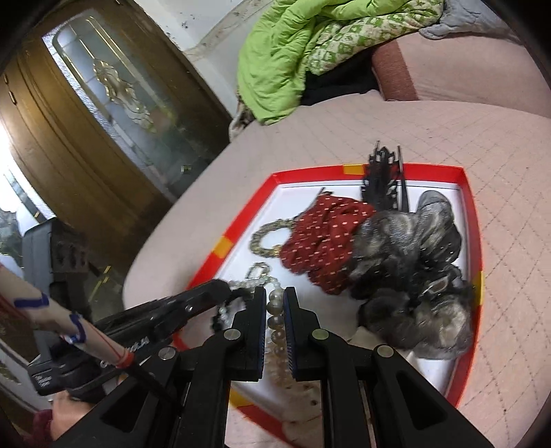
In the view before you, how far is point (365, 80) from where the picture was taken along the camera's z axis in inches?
17.29

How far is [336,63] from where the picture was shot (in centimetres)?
42.1

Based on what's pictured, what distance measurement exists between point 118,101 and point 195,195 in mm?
726

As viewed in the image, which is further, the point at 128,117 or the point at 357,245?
the point at 128,117

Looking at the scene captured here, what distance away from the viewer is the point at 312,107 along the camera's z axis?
20.43 inches

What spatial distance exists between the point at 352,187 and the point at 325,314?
0.512 ft

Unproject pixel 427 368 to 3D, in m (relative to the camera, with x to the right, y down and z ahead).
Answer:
(0.103, 0.086, 0.091)

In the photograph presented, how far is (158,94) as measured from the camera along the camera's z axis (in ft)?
2.472

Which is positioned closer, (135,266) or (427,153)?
(427,153)

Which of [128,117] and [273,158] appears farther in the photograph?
[128,117]

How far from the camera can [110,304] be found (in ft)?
2.435

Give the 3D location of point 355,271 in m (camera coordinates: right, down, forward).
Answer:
(0.053, 0.021, 0.126)

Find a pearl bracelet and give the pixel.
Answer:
(276, 322)

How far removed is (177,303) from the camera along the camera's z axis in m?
0.130

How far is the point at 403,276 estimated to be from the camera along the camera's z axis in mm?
103

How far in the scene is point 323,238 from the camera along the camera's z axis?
16.3cm

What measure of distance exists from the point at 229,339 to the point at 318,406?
0.102 meters

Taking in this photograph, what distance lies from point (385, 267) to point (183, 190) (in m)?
1.025
